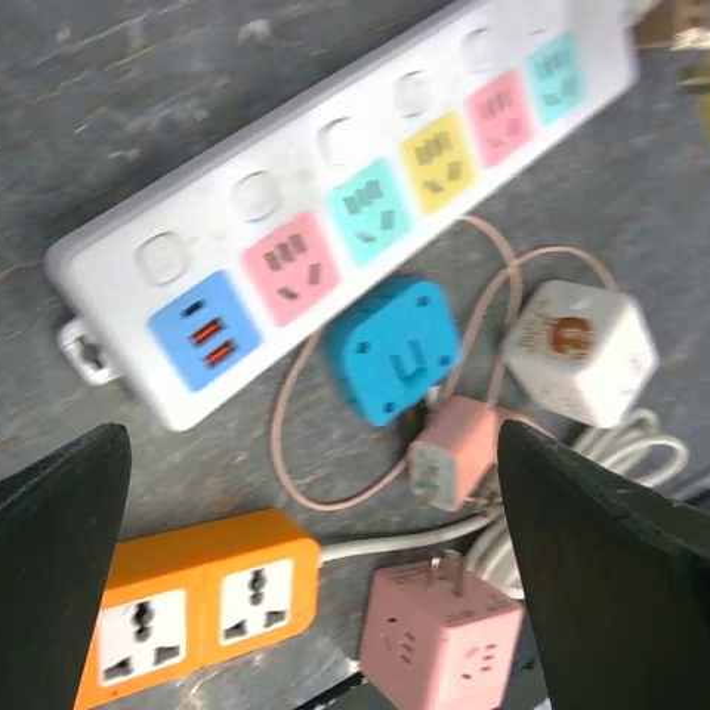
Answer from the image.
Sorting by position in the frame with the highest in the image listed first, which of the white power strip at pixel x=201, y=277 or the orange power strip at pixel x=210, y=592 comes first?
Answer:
The white power strip
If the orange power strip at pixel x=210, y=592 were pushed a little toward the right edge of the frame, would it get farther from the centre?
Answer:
No
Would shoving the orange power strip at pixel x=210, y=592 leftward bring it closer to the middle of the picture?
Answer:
No
